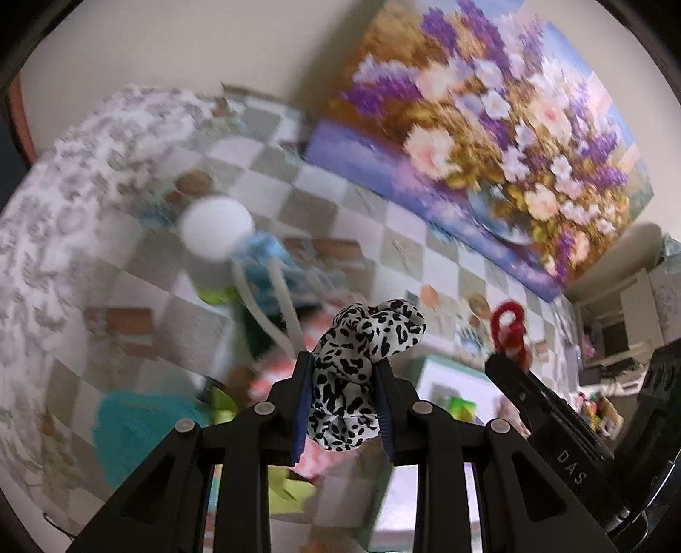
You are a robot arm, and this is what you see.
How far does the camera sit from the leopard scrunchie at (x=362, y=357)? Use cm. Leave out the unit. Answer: 11.7
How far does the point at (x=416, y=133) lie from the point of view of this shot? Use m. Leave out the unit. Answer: 0.283
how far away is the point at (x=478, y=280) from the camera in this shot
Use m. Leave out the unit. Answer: 0.379
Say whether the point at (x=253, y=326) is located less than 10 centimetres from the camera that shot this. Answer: no
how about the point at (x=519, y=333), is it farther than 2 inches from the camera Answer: yes
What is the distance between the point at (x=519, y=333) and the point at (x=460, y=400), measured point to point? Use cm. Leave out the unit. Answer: 16.4
